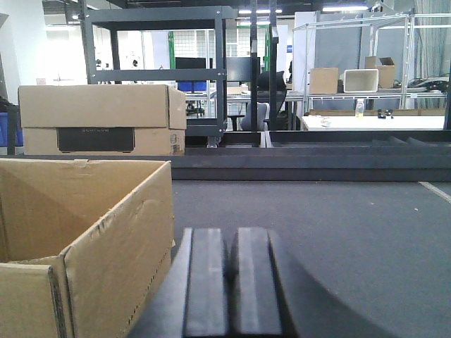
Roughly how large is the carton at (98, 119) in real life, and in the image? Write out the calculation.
True size ≈ 51.8 cm
Opposite edges: (22, 119), (185, 119)
Size in the image = 185 − 22 = 163 px
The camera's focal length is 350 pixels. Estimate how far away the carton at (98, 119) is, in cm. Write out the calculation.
Distance from the camera = focal length × true size / size in the image = 350 × 51.8 / 163 = 111.2 cm
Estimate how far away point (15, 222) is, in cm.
62.2
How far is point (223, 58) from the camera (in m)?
1.70
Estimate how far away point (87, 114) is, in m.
1.12
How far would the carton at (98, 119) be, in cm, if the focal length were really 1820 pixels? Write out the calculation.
Distance from the camera = focal length × true size / size in the image = 1820 × 51.8 / 163 = 578.4 cm
